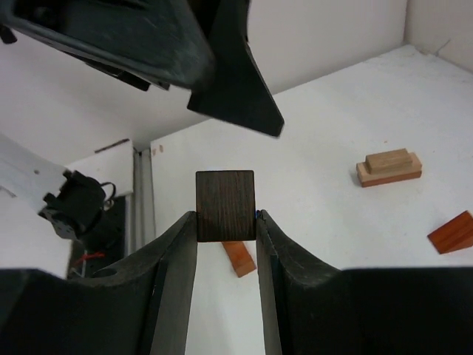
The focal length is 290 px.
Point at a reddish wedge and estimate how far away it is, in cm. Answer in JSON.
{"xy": [452, 231], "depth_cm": 36.5}
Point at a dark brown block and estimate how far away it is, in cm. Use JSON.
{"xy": [225, 194], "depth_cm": 14.6}
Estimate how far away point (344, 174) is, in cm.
49.9
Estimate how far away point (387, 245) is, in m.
0.40
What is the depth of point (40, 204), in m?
0.41
